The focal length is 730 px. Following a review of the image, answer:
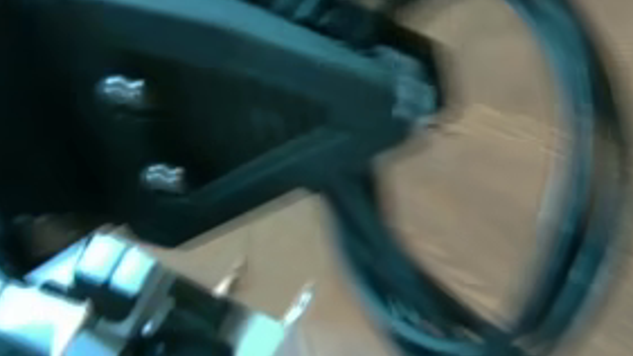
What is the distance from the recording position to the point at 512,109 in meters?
0.780

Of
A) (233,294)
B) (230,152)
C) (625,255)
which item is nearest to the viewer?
(230,152)

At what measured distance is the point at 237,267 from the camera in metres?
0.981

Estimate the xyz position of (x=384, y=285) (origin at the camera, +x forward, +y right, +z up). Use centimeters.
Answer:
(16.5, 1.6, -2.4)

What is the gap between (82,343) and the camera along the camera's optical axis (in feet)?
12.179

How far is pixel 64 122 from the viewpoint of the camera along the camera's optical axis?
176 millimetres

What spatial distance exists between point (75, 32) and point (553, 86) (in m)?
0.639

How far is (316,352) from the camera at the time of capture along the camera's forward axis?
88.6 cm

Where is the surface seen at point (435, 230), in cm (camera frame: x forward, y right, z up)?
(78.3, 13.0, -5.7)

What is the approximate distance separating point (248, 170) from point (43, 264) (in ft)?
0.186

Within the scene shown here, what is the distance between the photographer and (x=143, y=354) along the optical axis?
12.117 feet

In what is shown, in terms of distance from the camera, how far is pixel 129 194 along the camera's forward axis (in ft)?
0.592

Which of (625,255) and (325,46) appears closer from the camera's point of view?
(325,46)

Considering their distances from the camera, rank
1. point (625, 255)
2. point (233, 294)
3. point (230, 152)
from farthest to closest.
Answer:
1. point (233, 294)
2. point (625, 255)
3. point (230, 152)

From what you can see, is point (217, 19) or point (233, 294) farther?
point (233, 294)

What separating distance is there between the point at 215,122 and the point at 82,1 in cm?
3.3

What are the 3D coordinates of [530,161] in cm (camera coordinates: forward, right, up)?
(69.0, 20.7, 1.7)

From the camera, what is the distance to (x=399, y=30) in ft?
0.462

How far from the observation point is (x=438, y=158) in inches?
34.52

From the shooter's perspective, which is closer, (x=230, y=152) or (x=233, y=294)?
(x=230, y=152)

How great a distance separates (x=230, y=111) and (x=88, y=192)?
49 mm

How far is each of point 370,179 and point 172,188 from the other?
1.79 inches

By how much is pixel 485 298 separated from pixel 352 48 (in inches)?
20.80
